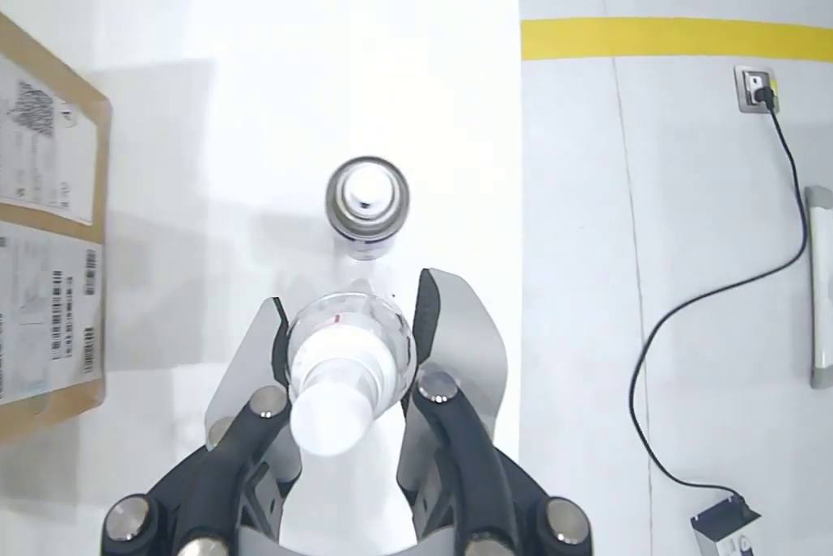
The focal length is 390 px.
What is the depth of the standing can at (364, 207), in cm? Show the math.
True size ≈ 4.1 cm
Opposite edges: (326, 207), (408, 207)
Apparent size = 408 − 326 = 82 px
Depth = focal length × true size ÷ apparent size = 390 × 4.1 ÷ 82 = 19.5 cm
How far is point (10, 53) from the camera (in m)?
0.189
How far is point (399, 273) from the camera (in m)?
0.284
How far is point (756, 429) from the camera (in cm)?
81.9
